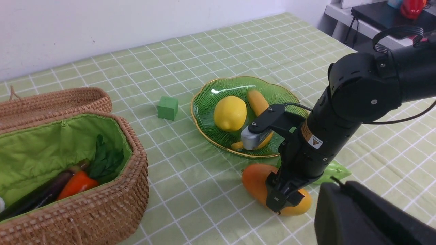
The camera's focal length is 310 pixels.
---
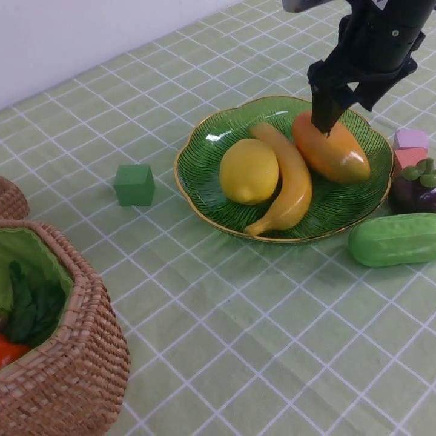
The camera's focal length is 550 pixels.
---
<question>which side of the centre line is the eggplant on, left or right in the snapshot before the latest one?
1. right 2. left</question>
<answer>2. left</answer>
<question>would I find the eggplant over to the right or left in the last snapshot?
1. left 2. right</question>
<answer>2. right</answer>
